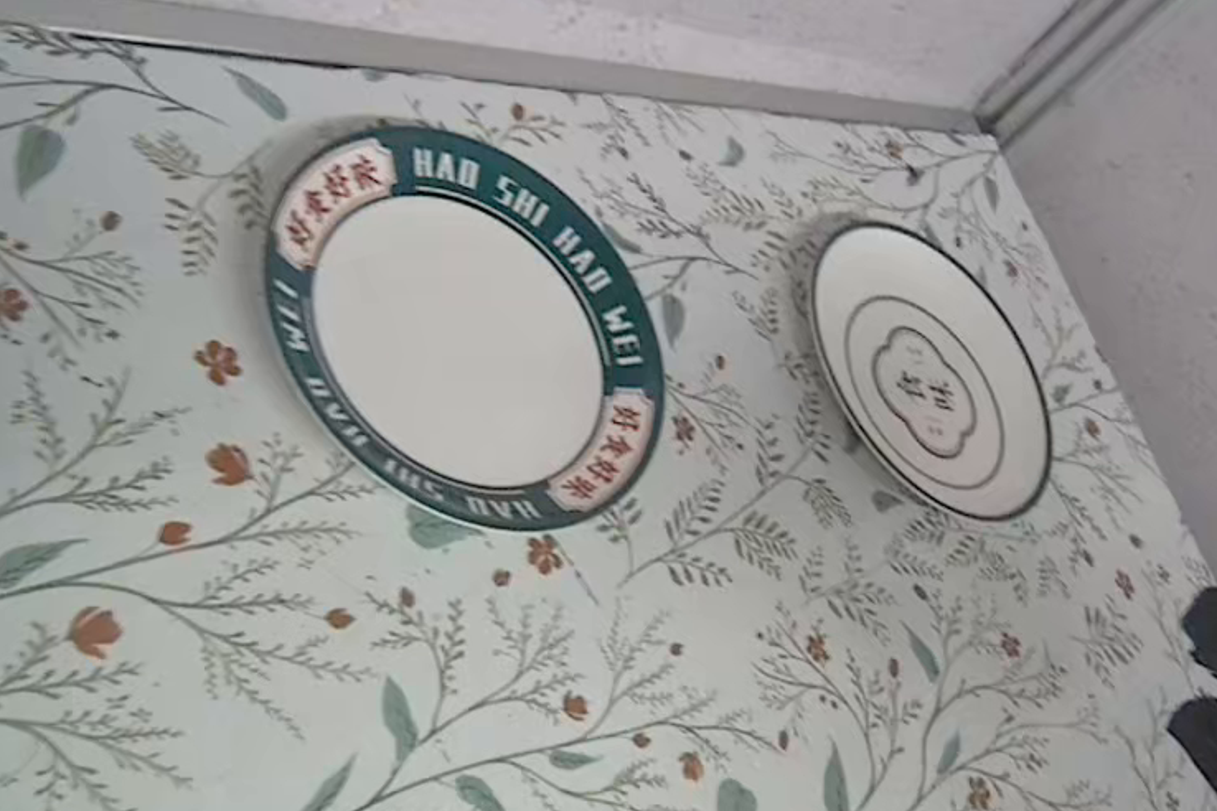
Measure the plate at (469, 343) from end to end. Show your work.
Real span ≈ 17.6 cm
Edge pixels: (303, 169), (625, 491)
Span in pixels = √((625 - 303)² + (491 - 169)²) = 455 px
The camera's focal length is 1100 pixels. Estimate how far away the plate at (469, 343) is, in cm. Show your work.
Depth = focal length × real span / span in pixels = 1100 × 17.6 / 455 = 42.5 cm
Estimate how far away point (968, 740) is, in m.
0.538
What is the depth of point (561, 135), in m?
0.556
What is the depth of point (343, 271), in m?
0.443
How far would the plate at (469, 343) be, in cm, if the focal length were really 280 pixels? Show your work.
Depth = focal length × real span / span in pixels = 280 × 17.6 / 455 = 10.8 cm
